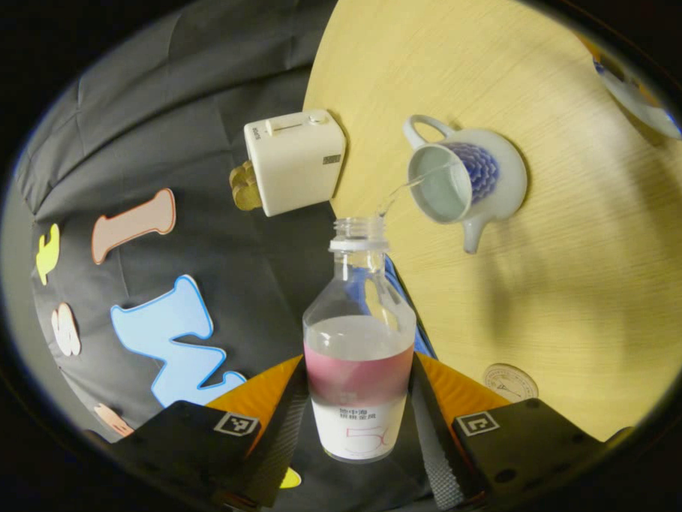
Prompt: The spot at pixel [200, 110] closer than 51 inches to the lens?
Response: Yes

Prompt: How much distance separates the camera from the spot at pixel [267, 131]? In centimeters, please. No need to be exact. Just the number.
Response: 33

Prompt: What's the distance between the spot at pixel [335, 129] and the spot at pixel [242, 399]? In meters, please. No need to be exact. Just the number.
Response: 0.43

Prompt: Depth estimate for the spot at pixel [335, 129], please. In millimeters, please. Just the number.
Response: 361

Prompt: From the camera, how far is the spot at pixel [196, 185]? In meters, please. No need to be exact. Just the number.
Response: 0.57

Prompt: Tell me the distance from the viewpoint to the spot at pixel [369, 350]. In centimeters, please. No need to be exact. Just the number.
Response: 10

